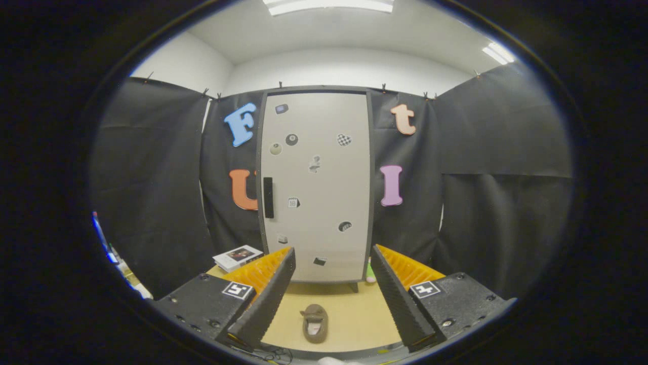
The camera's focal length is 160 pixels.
Operator: Is the shoe cabinet at (x=316, y=185) narrow enough to go between the gripper's fingers at their full opening of 0.6 m? Answer in JSON.
Robot: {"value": true}
Operator: Compared to the shoe cabinet at (x=316, y=185), is the flat white box at (x=238, y=257) down or up on screen? Answer in JSON.
Robot: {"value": "down"}
Operator: Imagine sliding the dark vertical handle at (x=268, y=197) to where the shoe cabinet at (x=316, y=185) is: how far left/right, up/down and forward/back does it go, by the camera's axes? Give it in m. Positive means left and up and forward. Answer in JSON.
Robot: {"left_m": -0.171, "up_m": 0.049, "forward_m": 0.007}
